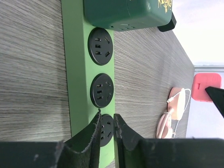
To be level with the dark green plug at (127,14), the gripper must still advance 35 mm.
For the fingers to line up with the dark green plug at (127,14), the hand should shift 15 mm to the right.
